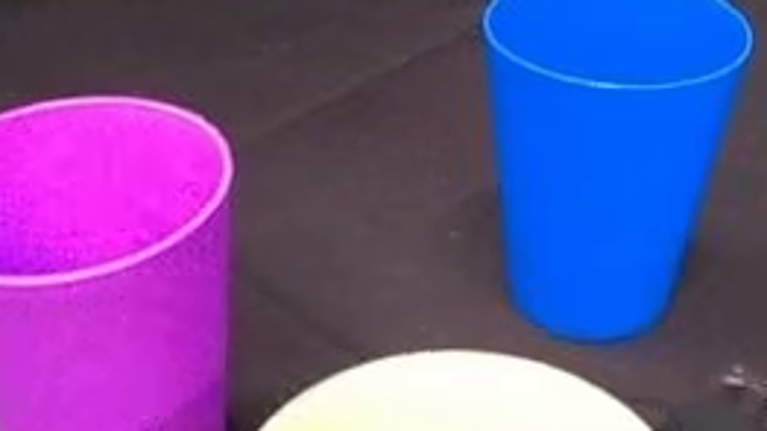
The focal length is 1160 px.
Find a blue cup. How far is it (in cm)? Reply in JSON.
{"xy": [636, 33], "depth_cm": 30.8}
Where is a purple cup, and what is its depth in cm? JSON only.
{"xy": [65, 227], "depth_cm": 25.6}
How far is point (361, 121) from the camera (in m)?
0.400
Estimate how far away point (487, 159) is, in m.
0.378
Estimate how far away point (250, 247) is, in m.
0.340
